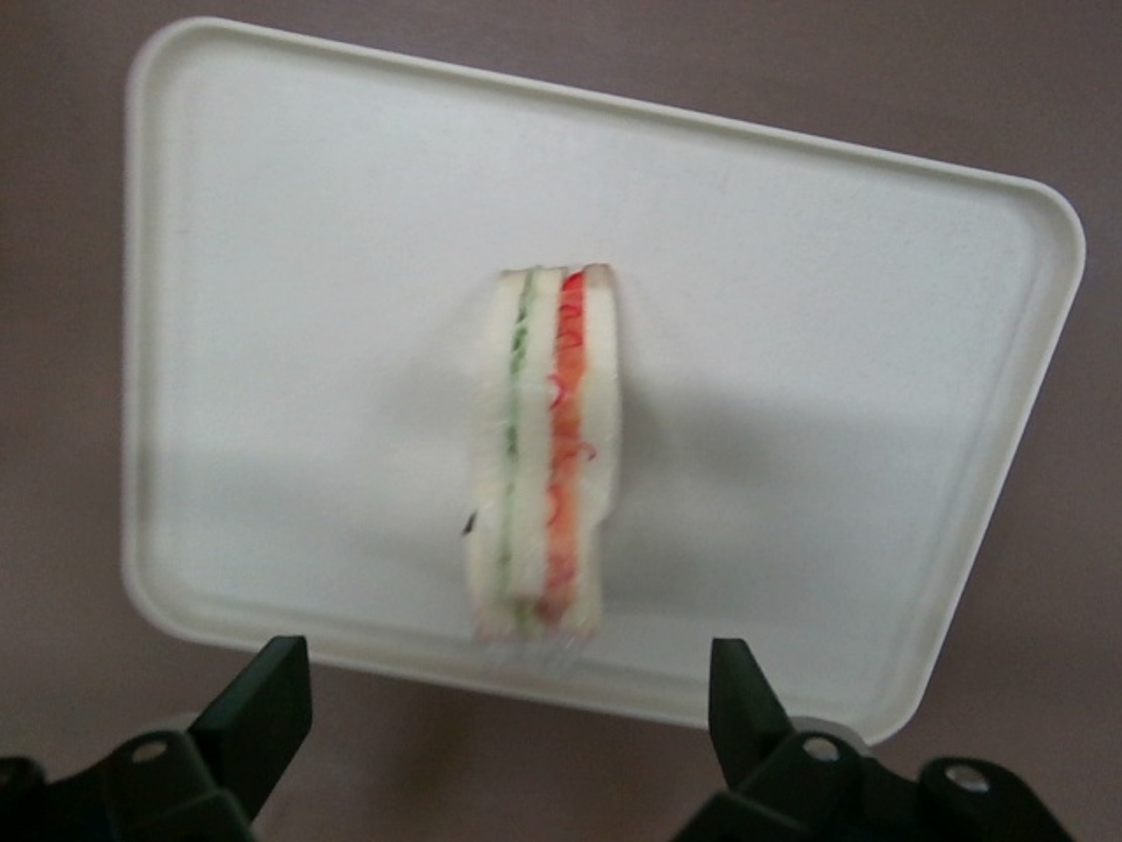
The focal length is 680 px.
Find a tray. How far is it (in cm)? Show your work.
Position in the image: (824, 386)
Edges: (124, 314), (1002, 487)
Size in pixels = sqrt((1002 - 124)^2 + (487 - 314)^2) = 895 px
Physical size: about 39.2 cm
Distance from the camera = focal length * physical size / size in pixels = 680 * 39.2 / 895 = 29.8 cm
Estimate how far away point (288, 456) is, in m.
0.307
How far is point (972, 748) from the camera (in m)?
0.340
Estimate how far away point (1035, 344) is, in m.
0.286
